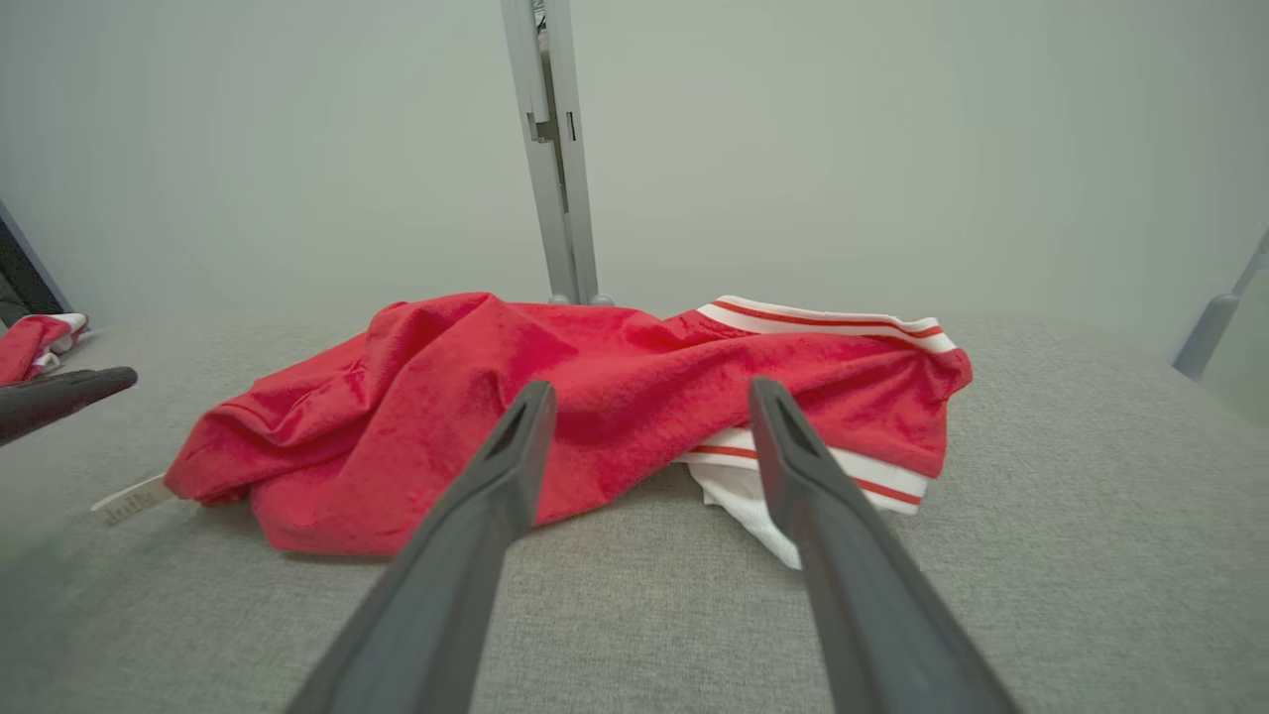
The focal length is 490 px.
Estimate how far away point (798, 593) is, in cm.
19.9
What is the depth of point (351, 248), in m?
0.770
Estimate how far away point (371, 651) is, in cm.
5.5
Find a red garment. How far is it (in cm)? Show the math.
Position in the image: (350, 434)
Endpoints: (174, 460), (957, 348)
Span in pixels = sqrt((957 - 174)^2 + (460 - 348)^2) = 791 px
Physical span: about 34.4 cm
Depth = focal length * physical span / span in pixels = 490 * 34.4 / 791 = 21.3 cm
